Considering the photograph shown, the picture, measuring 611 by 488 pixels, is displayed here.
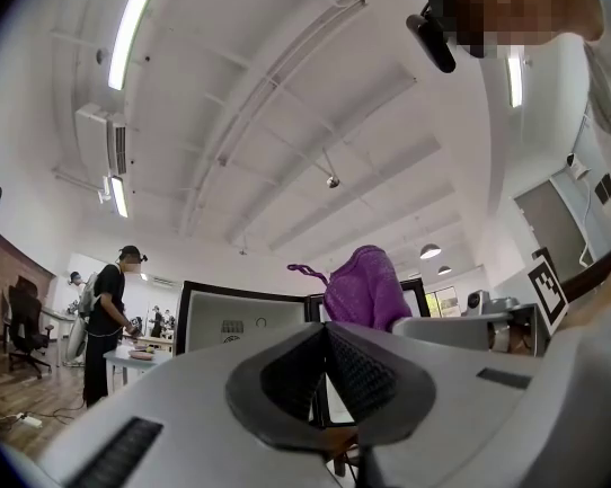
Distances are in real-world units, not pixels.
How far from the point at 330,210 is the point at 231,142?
7.788 ft

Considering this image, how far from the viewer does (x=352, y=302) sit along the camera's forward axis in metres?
0.143

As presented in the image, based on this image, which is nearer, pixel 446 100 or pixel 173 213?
pixel 446 100

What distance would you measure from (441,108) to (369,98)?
1207 mm

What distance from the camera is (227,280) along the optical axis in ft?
14.125

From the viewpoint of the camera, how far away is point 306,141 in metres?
2.490

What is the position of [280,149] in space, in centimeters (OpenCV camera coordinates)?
(-44.7, -156.9, 259.4)

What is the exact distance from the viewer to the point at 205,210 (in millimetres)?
3692

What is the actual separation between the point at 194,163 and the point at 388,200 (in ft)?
12.846

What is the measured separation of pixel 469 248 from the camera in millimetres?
4448

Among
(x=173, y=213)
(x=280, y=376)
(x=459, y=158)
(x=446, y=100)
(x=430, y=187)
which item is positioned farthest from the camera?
(x=173, y=213)

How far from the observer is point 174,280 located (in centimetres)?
373.2

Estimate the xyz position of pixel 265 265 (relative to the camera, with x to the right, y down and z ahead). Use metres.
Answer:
(-1.187, 0.637, 5.005)

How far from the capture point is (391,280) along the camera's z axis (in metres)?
0.135

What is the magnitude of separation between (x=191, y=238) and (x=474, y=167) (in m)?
7.160

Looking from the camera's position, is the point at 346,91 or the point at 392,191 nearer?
the point at 346,91

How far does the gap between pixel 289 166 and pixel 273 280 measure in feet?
10.502

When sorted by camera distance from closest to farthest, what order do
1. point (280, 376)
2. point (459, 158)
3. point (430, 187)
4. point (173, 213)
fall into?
1. point (280, 376)
2. point (459, 158)
3. point (430, 187)
4. point (173, 213)

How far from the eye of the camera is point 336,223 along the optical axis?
4116 millimetres

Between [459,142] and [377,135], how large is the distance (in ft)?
5.362

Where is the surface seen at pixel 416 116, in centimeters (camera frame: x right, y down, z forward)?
(170.2, -200.4, 192.0)

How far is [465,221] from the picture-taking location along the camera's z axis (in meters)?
3.614

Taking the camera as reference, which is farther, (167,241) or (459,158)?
(167,241)
